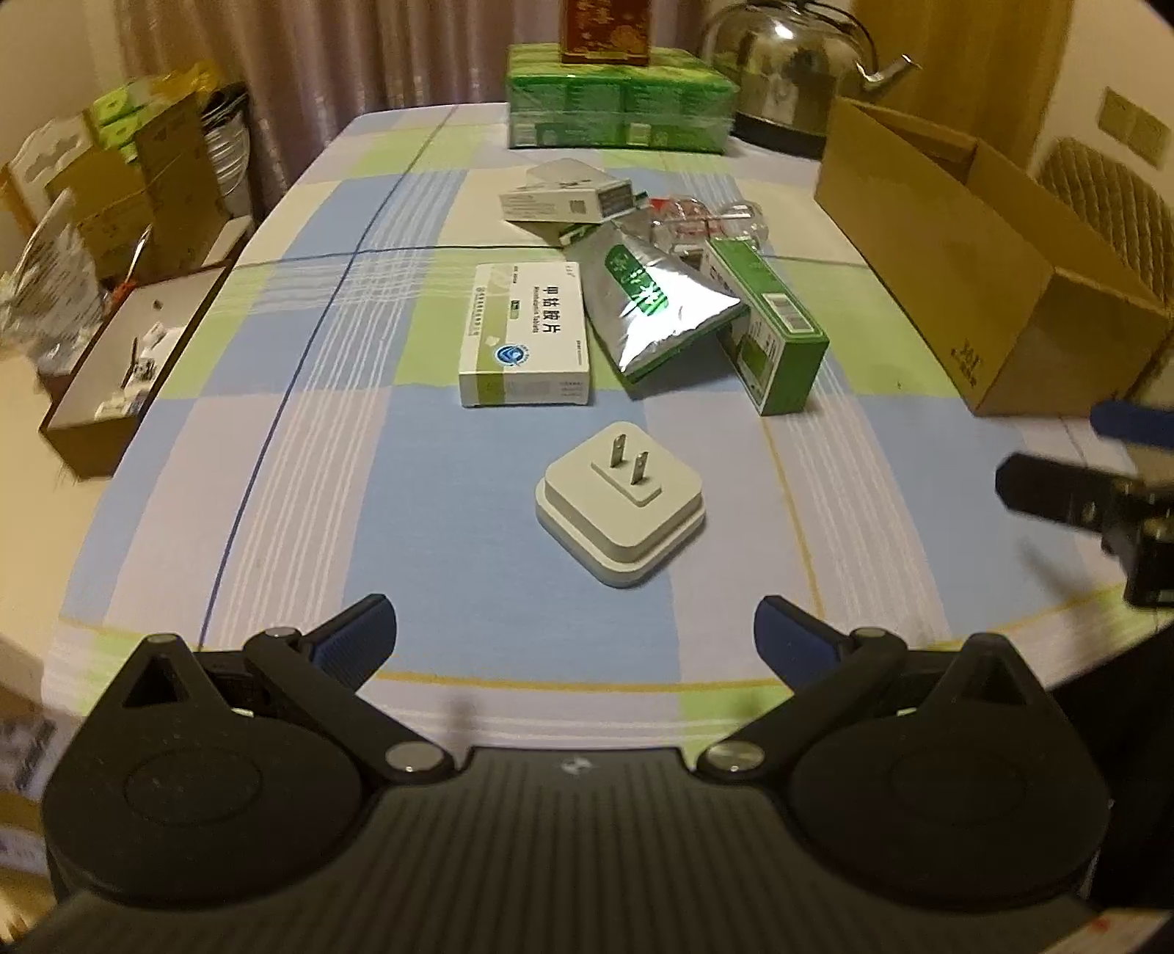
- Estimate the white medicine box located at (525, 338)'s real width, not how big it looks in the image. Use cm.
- 7.2 centimetres.
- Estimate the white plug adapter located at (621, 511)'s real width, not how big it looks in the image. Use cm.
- 6.6 centimetres.
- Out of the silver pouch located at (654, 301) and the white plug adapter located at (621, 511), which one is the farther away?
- The silver pouch.
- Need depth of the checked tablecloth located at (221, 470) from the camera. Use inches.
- 10.6 inches.
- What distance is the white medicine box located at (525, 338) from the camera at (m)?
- 0.306 metres.
